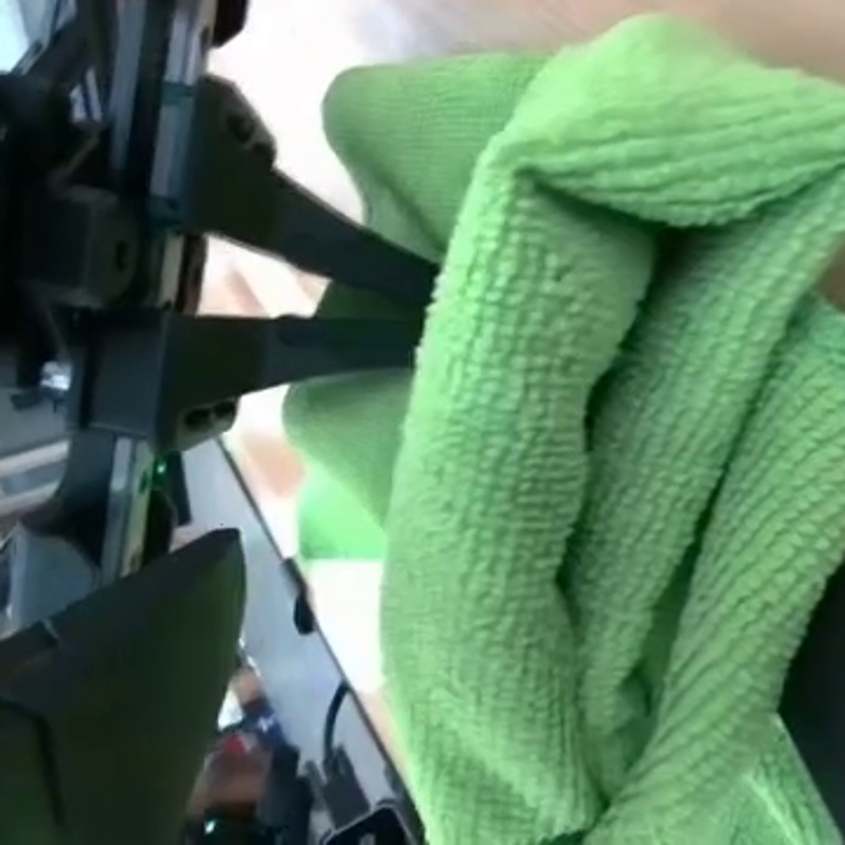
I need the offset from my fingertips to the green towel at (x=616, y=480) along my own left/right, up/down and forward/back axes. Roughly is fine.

Right: 1 cm, up: 2 cm, back: 1 cm

